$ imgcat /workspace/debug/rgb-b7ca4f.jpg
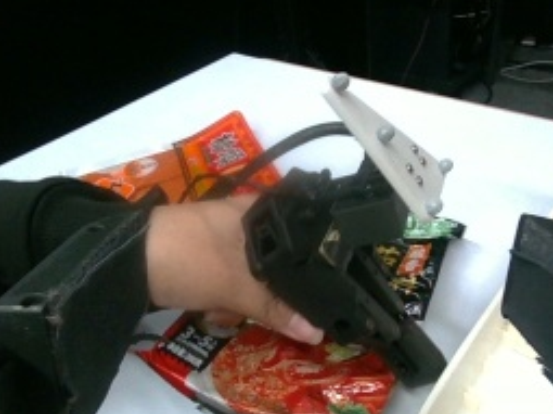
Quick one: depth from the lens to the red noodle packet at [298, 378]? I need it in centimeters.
26 centimetres

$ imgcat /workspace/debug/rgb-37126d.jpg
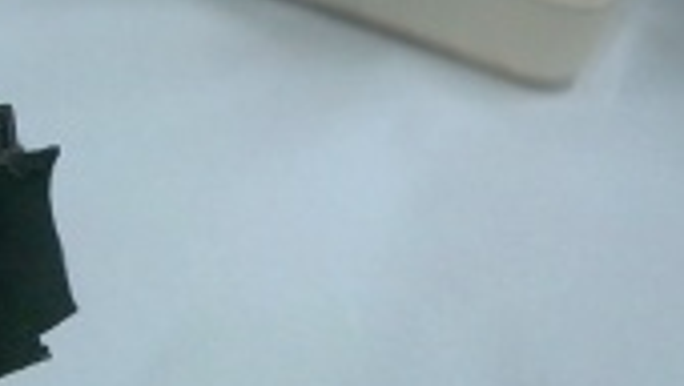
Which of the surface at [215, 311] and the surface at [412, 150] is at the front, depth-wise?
the surface at [215, 311]

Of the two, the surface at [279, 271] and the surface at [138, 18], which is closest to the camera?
the surface at [279, 271]

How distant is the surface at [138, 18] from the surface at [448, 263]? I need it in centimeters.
20 centimetres

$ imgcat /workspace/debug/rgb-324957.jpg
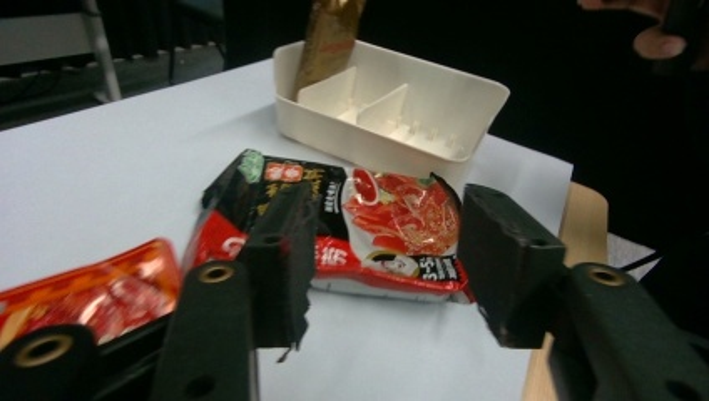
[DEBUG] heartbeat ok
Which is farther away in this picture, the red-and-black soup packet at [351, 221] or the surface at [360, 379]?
the red-and-black soup packet at [351, 221]

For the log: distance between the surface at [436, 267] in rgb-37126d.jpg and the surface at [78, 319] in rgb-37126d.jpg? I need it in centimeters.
12 centimetres

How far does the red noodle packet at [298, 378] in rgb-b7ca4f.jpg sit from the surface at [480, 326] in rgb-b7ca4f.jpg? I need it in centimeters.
10 centimetres

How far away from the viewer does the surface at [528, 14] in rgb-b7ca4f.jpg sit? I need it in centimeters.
204 centimetres

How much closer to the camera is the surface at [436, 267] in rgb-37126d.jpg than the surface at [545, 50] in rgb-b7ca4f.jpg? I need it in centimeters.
173 centimetres

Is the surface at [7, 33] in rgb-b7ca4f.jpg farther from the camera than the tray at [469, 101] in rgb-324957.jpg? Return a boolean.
true

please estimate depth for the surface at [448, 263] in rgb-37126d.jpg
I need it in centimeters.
31 centimetres

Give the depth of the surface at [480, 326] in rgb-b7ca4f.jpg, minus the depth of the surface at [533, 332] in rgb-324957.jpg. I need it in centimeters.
16 centimetres

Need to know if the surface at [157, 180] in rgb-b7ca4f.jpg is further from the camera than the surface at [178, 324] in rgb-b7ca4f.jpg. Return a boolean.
true

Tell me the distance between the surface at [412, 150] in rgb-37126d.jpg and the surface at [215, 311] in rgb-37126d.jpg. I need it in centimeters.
12 centimetres

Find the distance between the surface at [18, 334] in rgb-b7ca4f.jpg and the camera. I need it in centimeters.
6 centimetres

